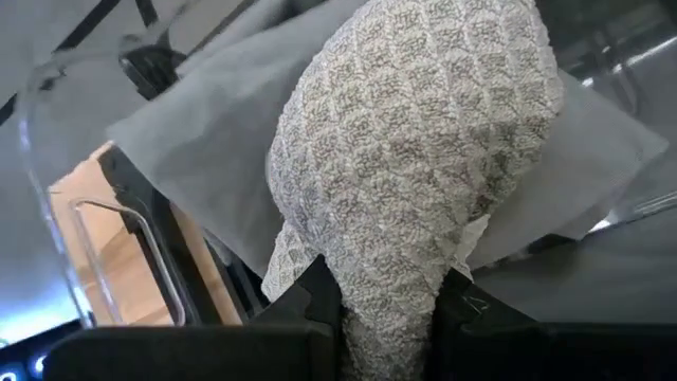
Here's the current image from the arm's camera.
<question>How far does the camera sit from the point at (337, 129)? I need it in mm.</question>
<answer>75</answer>
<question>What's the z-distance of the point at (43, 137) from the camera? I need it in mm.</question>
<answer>1611</answer>
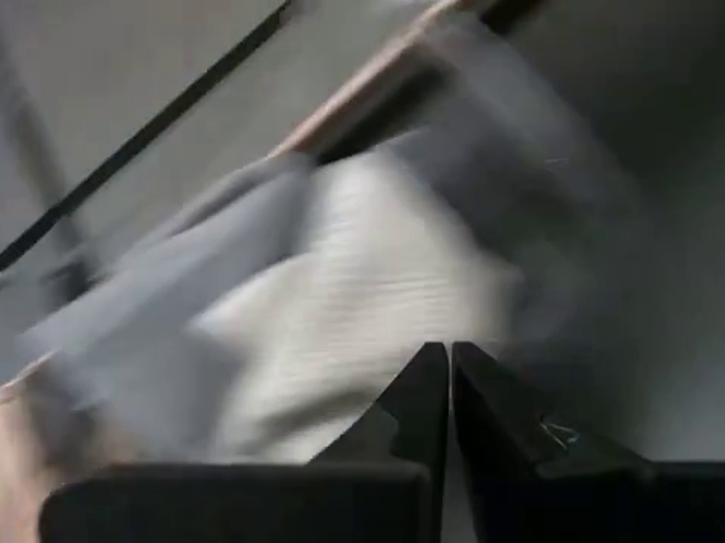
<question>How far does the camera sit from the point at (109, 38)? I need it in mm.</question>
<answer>1752</answer>
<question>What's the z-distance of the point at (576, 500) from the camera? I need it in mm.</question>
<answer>45</answer>
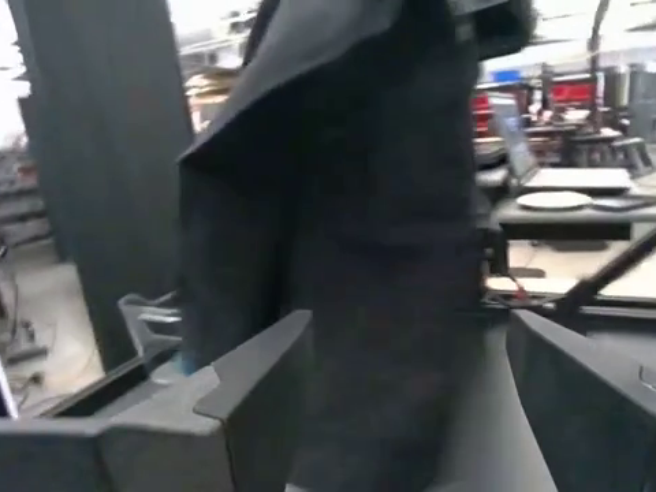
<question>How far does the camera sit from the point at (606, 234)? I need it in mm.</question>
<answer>885</answer>
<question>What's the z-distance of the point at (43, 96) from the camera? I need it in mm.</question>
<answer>1510</answer>
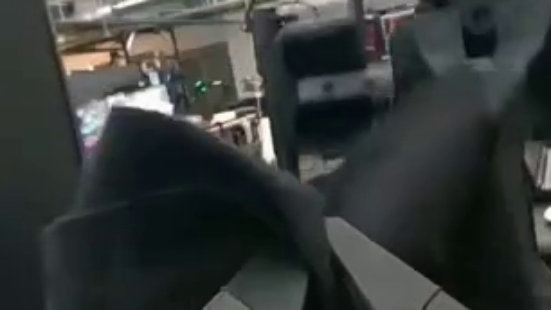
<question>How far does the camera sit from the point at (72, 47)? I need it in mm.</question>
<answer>4495</answer>
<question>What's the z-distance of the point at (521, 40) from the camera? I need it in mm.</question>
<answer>223</answer>
